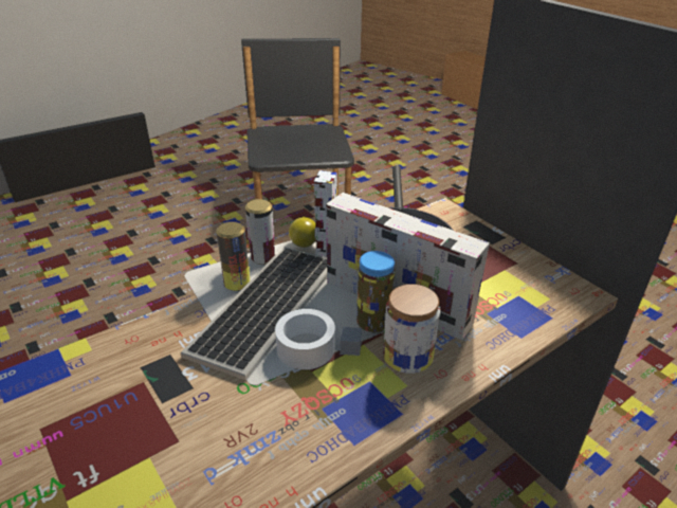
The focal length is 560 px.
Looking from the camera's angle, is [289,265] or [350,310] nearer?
[350,310]

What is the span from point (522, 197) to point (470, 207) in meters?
0.188

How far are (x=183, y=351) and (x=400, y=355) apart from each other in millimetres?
371

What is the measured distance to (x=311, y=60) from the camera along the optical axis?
8.093 ft

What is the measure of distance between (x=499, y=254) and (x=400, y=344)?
448 mm

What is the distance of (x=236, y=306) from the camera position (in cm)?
107.4

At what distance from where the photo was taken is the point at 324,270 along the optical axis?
1.172 meters

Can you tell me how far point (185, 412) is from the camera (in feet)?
2.936

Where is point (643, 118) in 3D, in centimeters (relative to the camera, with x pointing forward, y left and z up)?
(104.2, -58.8, 26.2)

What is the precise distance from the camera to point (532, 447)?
163.9cm

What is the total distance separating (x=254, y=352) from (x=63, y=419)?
29.9 cm

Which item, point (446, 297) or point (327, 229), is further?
point (327, 229)

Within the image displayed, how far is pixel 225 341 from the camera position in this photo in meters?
0.998

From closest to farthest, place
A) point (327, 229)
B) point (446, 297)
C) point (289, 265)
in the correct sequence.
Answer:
point (446, 297) → point (327, 229) → point (289, 265)

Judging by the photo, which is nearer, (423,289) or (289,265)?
(423,289)

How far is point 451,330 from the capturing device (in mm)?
1024

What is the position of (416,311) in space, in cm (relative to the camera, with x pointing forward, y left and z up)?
(88.8, -12.4, -9.2)

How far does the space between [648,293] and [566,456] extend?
3.782 ft

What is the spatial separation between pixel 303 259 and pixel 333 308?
0.515ft

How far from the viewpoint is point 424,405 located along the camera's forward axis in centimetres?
89.9

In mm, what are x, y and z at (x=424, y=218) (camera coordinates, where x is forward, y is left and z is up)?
(1310, -203, 83)

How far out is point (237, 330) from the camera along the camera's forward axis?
1.024 metres

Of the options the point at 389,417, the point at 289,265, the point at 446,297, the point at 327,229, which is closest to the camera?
the point at 389,417
